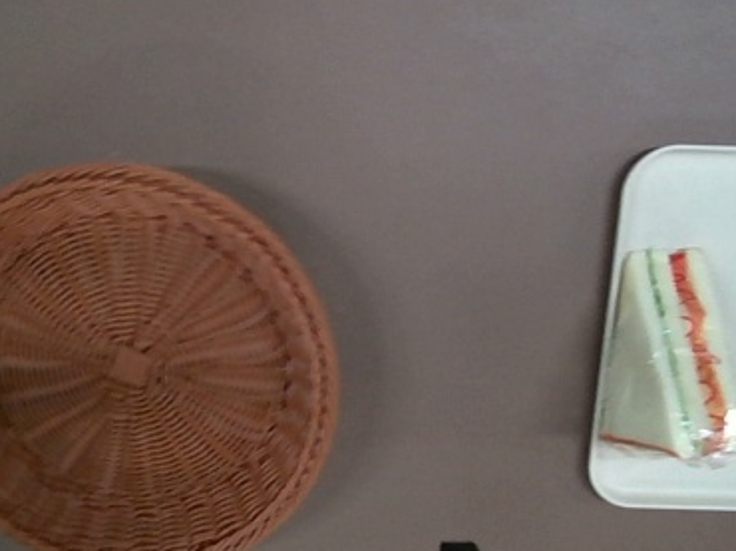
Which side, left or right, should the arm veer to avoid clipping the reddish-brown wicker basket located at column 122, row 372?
Right.
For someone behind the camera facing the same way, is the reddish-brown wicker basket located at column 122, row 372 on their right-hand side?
No.
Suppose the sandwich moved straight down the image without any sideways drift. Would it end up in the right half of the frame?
Yes.
